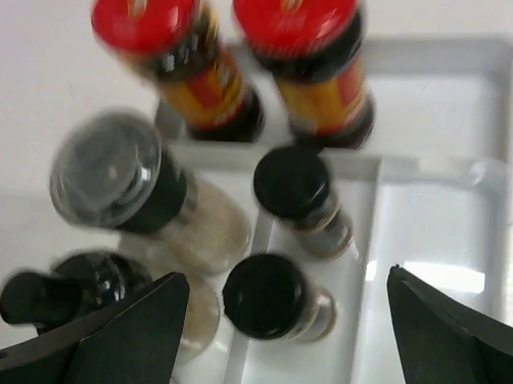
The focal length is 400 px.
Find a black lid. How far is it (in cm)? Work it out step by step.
Location: (265, 289)
Endpoints: (246, 333), (282, 257)
Size in the image = √((282 − 246)² + (333 − 257)²) = 84 px
Physical size ≈ 3.9 cm
Distance from the camera = focal length × physical size / size in the image = 400 × 3.9 / 84 = 18.6 cm
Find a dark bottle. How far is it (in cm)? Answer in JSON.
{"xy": [156, 21], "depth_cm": 21.5}
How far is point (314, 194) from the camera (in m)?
0.196
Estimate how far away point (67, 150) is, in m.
0.202
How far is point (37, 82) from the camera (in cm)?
42.5
